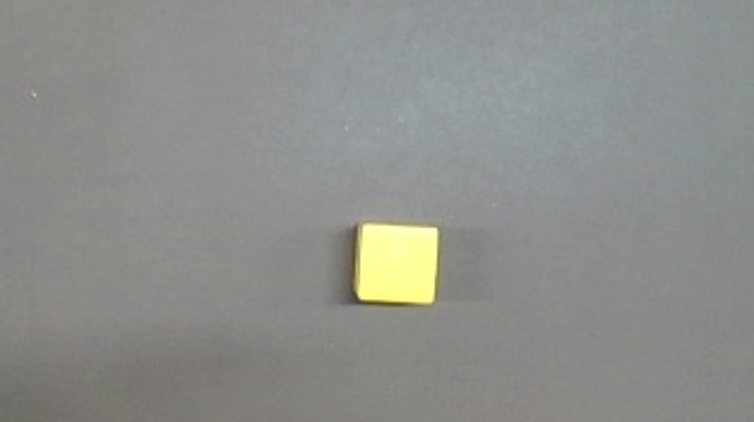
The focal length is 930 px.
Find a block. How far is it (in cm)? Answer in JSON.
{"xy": [395, 252], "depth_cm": 61.6}
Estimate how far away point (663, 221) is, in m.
0.650
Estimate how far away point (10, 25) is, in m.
0.633
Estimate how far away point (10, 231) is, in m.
0.654
